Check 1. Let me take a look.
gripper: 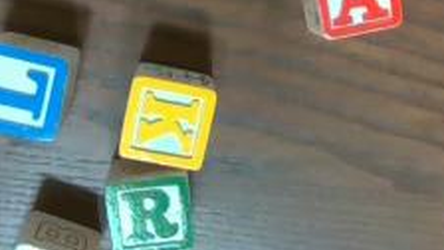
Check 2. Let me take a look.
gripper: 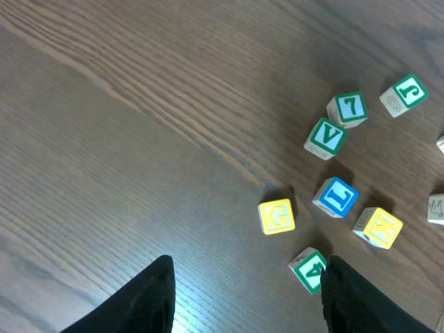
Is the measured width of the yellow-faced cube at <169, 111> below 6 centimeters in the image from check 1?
Yes
